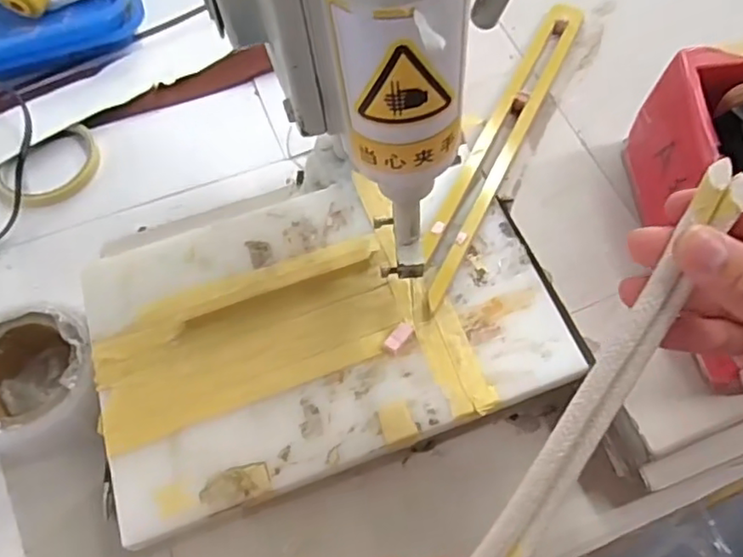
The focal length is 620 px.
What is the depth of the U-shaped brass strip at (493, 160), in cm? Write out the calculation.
Opposite edges: (574, 6), (422, 304)
True span ≈ 26.0 cm
Apparent span = √((574 − 422)² + (304 − 6)²) = 335 px
Depth = focal length × true span ÷ apparent span = 620 × 26.0 ÷ 335 = 48.1 cm
